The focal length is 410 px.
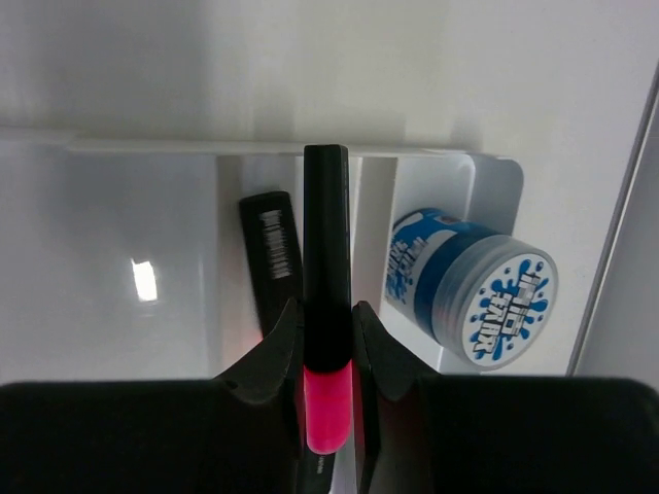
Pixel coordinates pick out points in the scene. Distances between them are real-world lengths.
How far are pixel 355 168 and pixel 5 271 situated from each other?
0.15 metres

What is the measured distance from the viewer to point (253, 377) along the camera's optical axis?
80 mm

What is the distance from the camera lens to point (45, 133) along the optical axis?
0.477 ft

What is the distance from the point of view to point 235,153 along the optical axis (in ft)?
0.55

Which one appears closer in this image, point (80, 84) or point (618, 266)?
point (80, 84)

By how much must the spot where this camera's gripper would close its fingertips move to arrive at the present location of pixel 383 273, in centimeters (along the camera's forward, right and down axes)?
(4.8, 2.5, -1.1)

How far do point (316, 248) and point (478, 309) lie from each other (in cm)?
8.9

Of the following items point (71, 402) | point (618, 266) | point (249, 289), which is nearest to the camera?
point (71, 402)

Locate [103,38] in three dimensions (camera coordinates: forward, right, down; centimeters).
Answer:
(14.5, -8.5, -7.8)

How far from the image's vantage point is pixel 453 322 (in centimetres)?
17.8

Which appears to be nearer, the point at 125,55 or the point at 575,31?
the point at 125,55

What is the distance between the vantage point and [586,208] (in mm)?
305

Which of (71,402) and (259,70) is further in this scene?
(259,70)

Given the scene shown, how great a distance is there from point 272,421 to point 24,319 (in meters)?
0.17

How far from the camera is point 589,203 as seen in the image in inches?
12.00

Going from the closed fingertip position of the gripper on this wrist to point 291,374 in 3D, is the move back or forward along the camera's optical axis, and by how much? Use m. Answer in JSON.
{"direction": "back", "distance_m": 0.067}

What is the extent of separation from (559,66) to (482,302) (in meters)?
0.17

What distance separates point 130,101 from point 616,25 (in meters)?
0.29

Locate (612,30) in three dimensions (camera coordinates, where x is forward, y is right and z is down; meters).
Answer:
(0.255, 0.175, -0.141)

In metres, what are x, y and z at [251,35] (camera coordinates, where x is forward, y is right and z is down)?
(0.166, -0.035, -0.090)

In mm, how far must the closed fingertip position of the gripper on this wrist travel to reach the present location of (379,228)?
64

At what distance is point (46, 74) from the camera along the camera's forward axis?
0.465 feet

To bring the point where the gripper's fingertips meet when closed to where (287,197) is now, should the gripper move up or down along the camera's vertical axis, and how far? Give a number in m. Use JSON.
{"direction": "up", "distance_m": 0.046}

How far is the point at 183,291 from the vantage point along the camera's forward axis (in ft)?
0.61

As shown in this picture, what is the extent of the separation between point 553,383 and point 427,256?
6.46 inches

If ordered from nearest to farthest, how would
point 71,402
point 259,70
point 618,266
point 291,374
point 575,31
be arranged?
1. point 71,402
2. point 291,374
3. point 259,70
4. point 575,31
5. point 618,266

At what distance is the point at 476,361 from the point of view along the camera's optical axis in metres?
0.19
